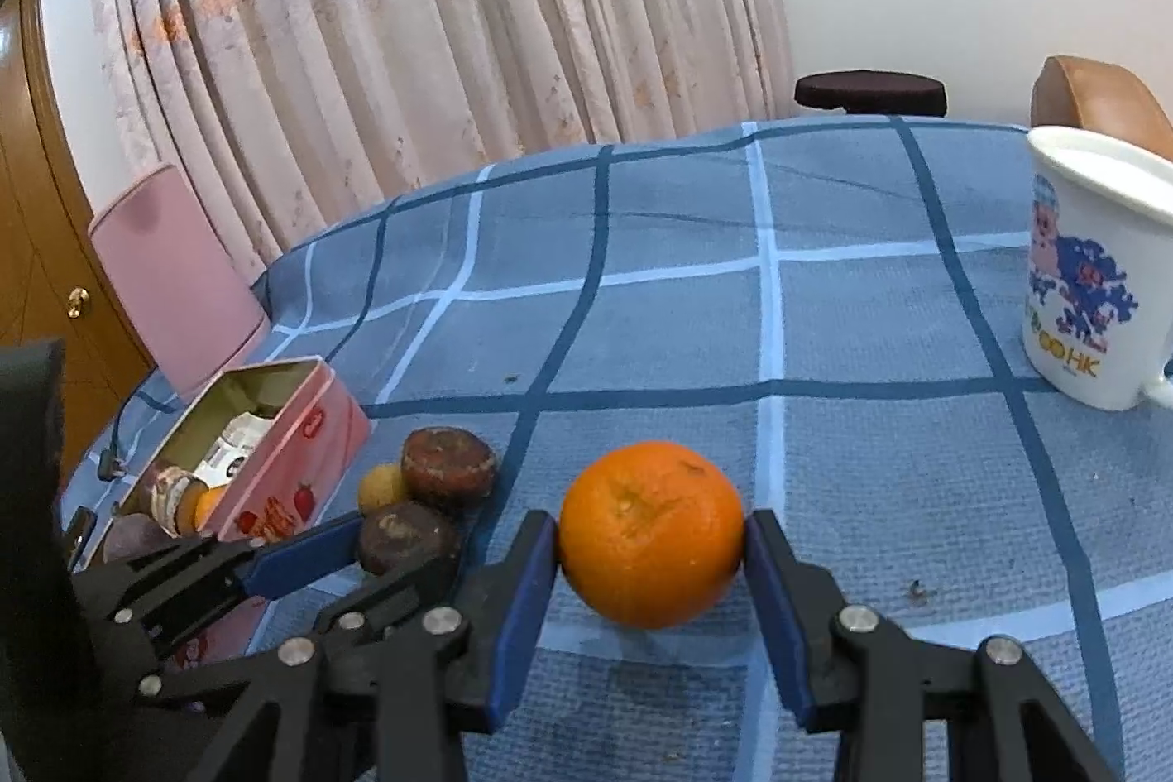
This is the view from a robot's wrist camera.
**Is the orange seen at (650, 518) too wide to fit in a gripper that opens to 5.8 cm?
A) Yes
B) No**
B

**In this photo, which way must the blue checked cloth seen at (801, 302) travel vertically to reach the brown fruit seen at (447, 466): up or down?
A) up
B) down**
B

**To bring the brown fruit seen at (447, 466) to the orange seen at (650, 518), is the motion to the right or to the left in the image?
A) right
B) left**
A

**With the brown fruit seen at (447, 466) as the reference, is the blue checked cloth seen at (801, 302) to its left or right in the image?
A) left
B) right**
B

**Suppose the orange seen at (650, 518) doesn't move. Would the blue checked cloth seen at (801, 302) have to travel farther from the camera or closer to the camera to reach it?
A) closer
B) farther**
A

